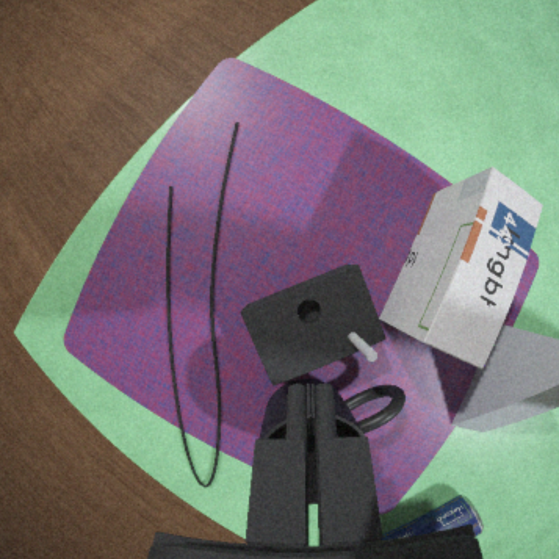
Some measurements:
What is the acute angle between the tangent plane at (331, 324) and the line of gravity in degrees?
90
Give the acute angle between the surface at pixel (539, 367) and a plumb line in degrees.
0
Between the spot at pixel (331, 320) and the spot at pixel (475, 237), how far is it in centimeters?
10.5
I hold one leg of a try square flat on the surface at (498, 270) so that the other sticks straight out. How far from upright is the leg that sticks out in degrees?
0
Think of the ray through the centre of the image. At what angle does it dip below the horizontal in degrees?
88
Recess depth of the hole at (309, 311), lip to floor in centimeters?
1.2
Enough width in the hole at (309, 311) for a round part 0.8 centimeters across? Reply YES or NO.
YES
